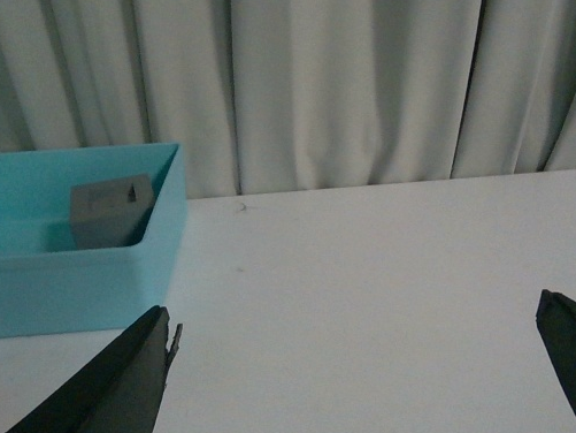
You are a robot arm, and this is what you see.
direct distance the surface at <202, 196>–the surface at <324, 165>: 18.8 cm
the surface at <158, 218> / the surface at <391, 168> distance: 37.6 cm
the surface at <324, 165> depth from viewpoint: 68.9 cm
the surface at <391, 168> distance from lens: 69.4 cm
